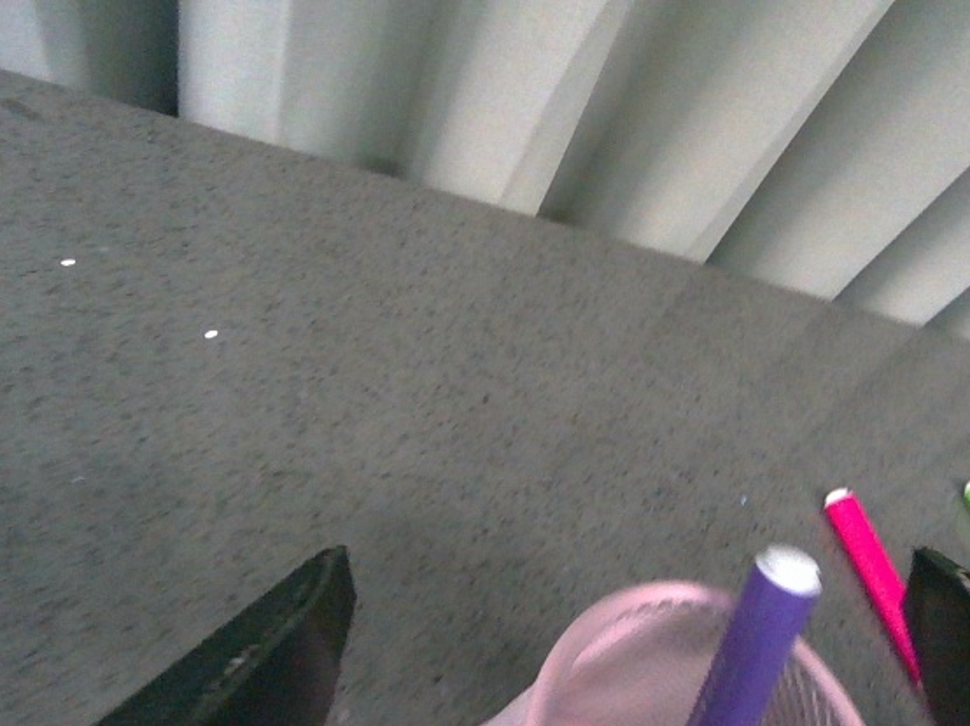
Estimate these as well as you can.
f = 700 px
Query: If a robot cleared objects in order of distance from the camera, nearest first, would the pink pen at pixel [885, 586] be cleared before the purple pen at pixel [783, 585]?
Result: No
Query: Moving straight at a fixed speed, which of the pink pen at pixel [885, 586] or the purple pen at pixel [783, 585] would take the camera more seconds to touch?
Result: The pink pen
Query: Gripper yanks the pink pen at pixel [885, 586] sideways, camera view: which way does it go, left or right?
Result: Left
